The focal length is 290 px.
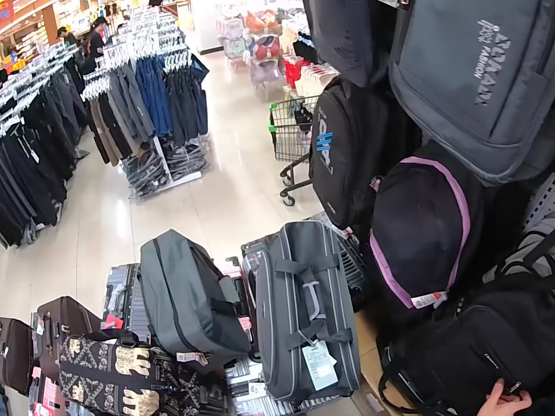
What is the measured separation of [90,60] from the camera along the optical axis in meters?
2.875

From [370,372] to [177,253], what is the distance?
832mm

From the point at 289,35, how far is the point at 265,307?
222.9cm

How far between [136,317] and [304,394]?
2.449 feet

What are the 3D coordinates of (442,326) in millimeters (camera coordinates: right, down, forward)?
(370, 276, 539)

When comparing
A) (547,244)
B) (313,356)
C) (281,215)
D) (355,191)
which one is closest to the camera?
(547,244)

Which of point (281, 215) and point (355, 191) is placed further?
point (281, 215)

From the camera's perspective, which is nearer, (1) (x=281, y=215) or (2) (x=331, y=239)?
(2) (x=331, y=239)

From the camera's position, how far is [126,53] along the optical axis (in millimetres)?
1586

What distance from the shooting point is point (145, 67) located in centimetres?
161.9

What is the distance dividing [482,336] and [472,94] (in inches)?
17.05

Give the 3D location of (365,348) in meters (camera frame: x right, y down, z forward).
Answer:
(0.336, 0.561, 1.009)

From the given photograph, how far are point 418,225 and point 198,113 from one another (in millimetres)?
1887

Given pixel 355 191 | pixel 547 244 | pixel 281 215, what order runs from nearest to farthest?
pixel 547 244 → pixel 355 191 → pixel 281 215

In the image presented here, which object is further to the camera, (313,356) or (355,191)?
(355,191)

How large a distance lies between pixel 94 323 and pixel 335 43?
1.529 meters

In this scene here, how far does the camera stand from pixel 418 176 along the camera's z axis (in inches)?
23.97

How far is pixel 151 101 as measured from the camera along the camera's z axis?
5.747 ft

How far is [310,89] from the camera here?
7.042ft

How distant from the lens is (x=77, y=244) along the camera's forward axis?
206.5cm

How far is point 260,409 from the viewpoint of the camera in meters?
0.797

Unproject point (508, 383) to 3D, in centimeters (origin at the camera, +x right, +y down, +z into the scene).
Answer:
(43.0, 34.8, 33.7)

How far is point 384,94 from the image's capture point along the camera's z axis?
2.106 feet
